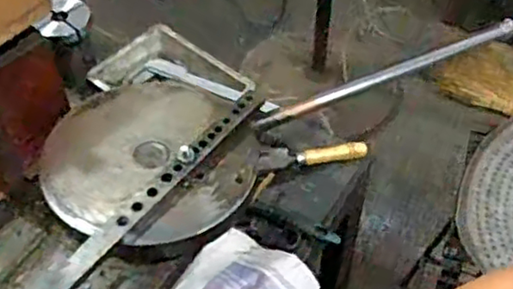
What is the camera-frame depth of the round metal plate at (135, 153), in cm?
59.2
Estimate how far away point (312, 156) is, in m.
0.75
